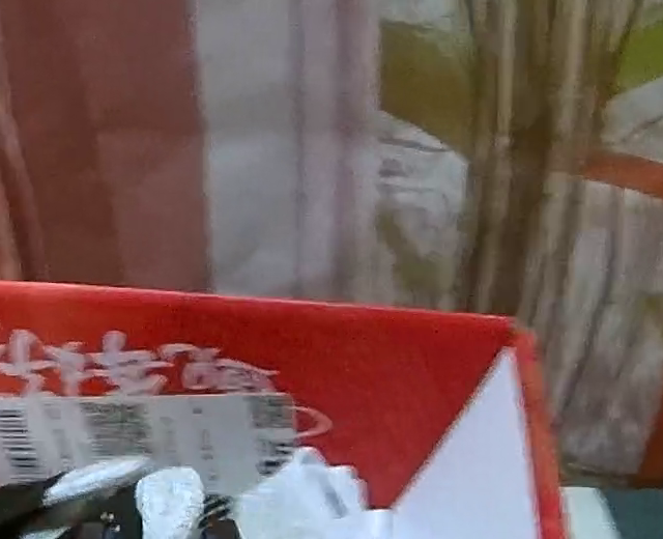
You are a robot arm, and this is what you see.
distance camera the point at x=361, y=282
454 mm
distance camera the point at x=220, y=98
405 mm
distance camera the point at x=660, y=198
407 mm
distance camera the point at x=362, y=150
416 mm
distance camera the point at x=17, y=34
387 mm
